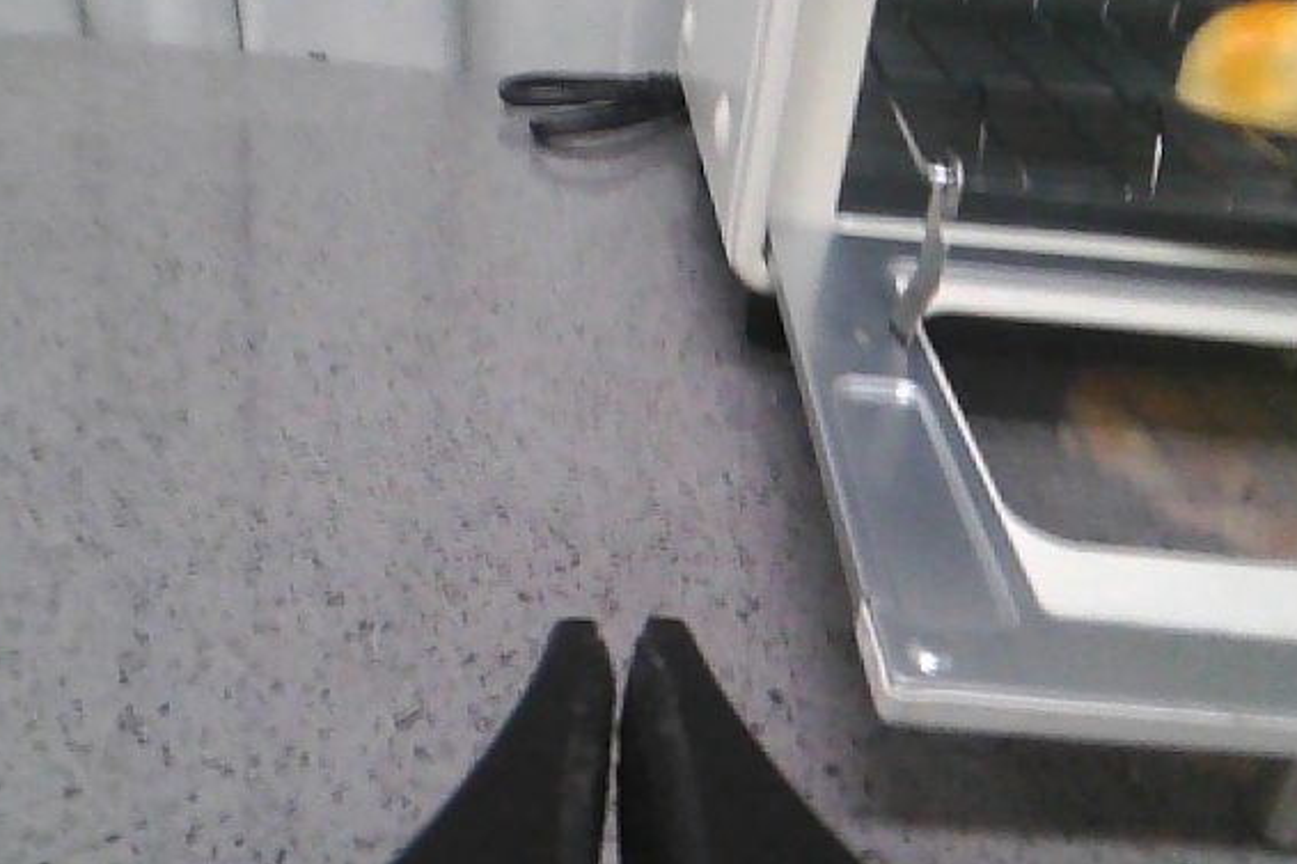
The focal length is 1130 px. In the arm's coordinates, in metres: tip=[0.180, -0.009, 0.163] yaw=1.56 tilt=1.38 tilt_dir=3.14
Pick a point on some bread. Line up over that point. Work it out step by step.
Bread: at (1272, 60)
Going straight down, the gripper lands: below the image
Error right in the image ~ 0.159 m
Error up in the image ~ 0.193 m
Image right, in the arm's axes = (cos(yaw), sin(yaw)) = (cos(1.56), sin(1.56)) = (0.011, 1.000)
Image up, in the arm's axes = (-sin(yaw), cos(yaw)) = (-1.000, 0.011)
Move = error right * image right + error up * image up = 0.159 * (0.011, 1.000) + 0.193 * (-1.000, 0.011) = (-0.191, 0.161) m
Goal = tip + move = (0.180, -0.009) + (-0.191, 0.161) = (-0.011, 0.152) m
Distance to move = sqrt((-0.191)**2 + 0.161**2) = 0.250 m
Lined up before moving (within 0.02 m)? 0.250 >= 0.02, so no
